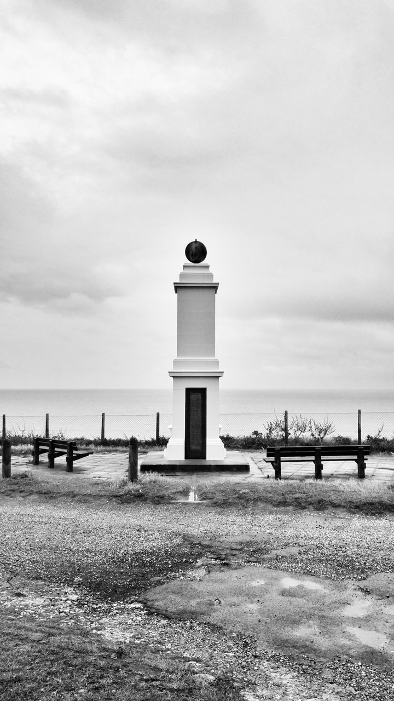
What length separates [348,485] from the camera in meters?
9.12

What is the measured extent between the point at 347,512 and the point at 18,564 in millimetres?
4722

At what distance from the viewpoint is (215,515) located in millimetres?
7484

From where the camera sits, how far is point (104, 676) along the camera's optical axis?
10.2 ft

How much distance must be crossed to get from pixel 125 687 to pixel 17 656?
79cm

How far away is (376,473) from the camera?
36.4ft

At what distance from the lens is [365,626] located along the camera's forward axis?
3.92 meters

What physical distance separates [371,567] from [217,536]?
1.96 meters

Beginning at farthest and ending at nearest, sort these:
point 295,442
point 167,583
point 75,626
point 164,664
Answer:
point 295,442
point 167,583
point 75,626
point 164,664

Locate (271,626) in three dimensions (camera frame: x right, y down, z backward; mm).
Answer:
(586, 2179, -3965)

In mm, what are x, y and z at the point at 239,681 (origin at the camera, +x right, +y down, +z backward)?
(271, 2112, -3201)

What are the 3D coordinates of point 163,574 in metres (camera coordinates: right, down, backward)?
(-0.34, 2.29, -5.12)

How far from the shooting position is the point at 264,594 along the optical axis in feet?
15.0

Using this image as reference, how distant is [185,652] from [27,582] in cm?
208

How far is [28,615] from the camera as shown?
4133mm

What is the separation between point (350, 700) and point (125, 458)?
11480 mm

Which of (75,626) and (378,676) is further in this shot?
(75,626)

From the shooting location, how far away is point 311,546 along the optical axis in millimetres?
5891

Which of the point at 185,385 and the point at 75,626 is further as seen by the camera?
the point at 185,385

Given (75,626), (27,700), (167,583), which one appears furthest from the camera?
(167,583)

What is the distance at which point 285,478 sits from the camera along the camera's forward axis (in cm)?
1048

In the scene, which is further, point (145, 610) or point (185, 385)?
point (185, 385)

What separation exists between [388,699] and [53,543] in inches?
168
